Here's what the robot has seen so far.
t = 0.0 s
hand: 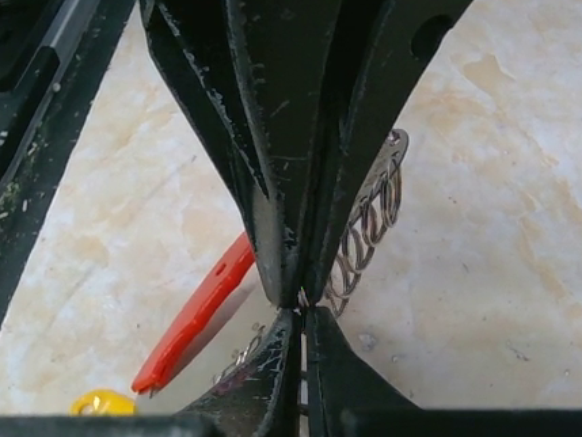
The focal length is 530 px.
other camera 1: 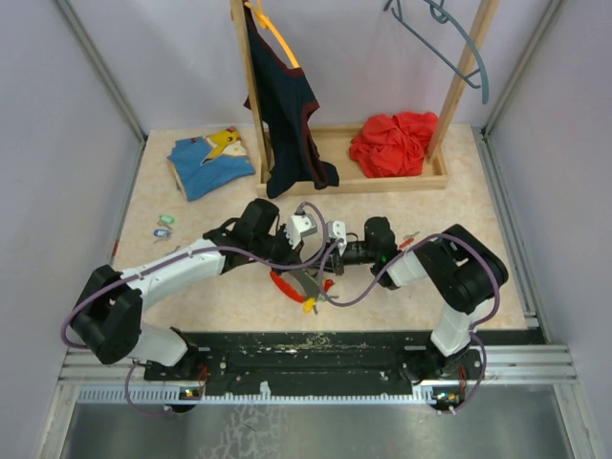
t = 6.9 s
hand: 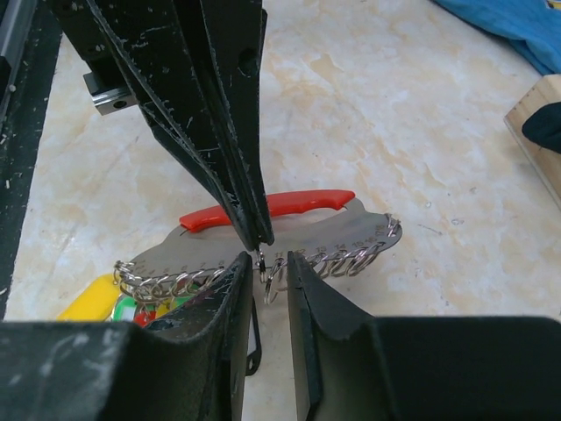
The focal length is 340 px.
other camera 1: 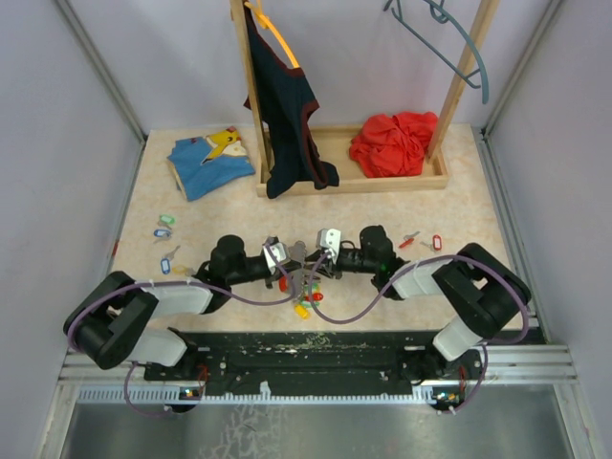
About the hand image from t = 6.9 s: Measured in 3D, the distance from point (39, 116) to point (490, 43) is 0.466 m.
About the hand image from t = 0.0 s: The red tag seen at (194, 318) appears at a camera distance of 0.210 m.
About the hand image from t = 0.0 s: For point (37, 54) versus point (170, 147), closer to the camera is point (170, 147).
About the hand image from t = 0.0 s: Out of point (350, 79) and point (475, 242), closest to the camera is point (350, 79).
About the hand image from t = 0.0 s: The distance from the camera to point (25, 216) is 0.301 m.
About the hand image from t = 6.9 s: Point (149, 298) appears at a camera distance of 0.161 m.
